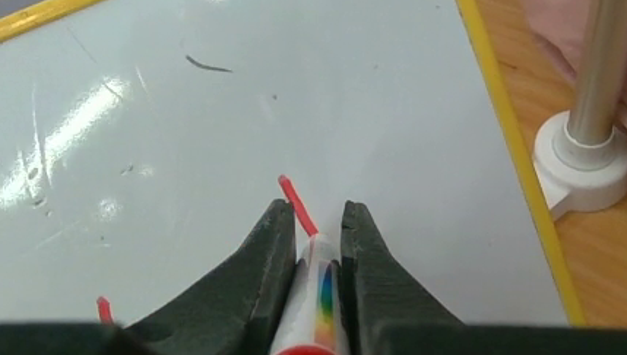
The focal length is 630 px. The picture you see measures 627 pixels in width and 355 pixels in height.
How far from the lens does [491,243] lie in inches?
7.60

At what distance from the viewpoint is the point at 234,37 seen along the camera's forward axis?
176 millimetres

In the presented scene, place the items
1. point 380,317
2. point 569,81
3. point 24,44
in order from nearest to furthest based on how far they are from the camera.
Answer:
1. point 380,317
2. point 24,44
3. point 569,81

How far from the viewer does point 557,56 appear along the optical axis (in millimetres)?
345

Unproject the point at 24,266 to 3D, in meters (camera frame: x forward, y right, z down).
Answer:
(0.186, -0.082, 0.025)

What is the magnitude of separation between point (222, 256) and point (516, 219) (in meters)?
0.09

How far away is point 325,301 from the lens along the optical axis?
0.10 meters

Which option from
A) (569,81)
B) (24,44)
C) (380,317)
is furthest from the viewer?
(569,81)

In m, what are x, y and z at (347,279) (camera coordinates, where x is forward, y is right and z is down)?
(0.101, 0.006, 0.016)

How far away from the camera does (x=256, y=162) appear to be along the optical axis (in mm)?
184

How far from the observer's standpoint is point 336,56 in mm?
179

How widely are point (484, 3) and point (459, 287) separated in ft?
1.14

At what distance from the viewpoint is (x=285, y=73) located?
17.9 centimetres

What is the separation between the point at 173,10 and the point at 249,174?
51 millimetres

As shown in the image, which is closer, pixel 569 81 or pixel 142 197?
pixel 142 197

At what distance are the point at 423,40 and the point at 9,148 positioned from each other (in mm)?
120

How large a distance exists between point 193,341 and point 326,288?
3.3 centimetres

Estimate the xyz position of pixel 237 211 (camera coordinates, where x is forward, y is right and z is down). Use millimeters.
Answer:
(187, -22, 9)

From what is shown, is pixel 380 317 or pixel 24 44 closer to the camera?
pixel 380 317

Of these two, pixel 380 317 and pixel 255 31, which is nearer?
pixel 380 317

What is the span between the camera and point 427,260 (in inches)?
7.61

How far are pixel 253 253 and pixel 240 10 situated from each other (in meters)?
0.09

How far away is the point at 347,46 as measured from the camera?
179 mm
